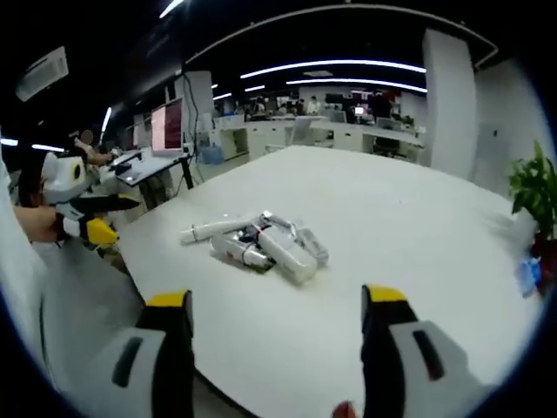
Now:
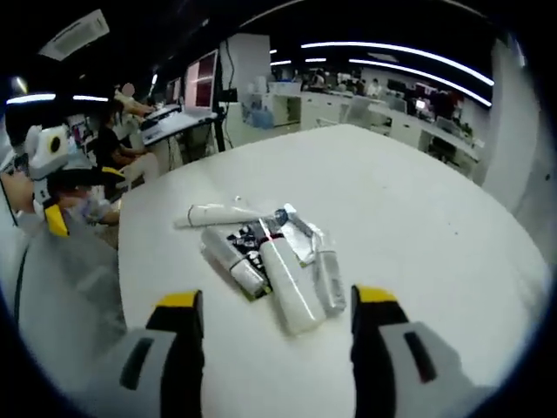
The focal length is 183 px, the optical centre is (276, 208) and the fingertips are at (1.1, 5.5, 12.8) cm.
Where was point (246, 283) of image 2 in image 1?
[257, 260]
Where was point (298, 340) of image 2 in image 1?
[304, 285]
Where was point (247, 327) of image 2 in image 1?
[266, 289]
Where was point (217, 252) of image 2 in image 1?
[228, 249]
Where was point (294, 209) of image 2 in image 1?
[271, 213]
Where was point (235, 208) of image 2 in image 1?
[228, 221]
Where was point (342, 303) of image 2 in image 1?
[324, 253]
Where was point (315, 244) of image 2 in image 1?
[294, 229]
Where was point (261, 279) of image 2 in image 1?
[265, 256]
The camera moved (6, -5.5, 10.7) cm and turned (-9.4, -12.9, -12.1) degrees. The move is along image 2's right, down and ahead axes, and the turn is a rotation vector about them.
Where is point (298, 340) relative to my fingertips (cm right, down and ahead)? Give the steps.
Match in image 1: (304, 285)
Lens distortion: too large to triangulate
Depth ≈ 16.7 cm
Right of the camera ≈ 2.4 cm
Down from the camera ≈ 15.0 cm
From the fingertips = (right, down, depth) - fingertips = (2.4, 15.0, 16.7) - (1.1, 5.5, 12.8) = (1.3, 9.5, 3.9) cm
Between the fingers? no
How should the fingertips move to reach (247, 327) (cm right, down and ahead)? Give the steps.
Match in image 1: (266, 289)
Lens distortion: too large to triangulate
Depth ≈ 18.0 cm
Right of the camera ≈ -3.4 cm
Down from the camera ≈ 14.1 cm
From the fingertips = (right, down, depth) - fingertips = (-3.4, 14.1, 18.0) - (1.1, 5.5, 12.8) = (-4.5, 8.6, 5.2) cm
Between the fingers? no
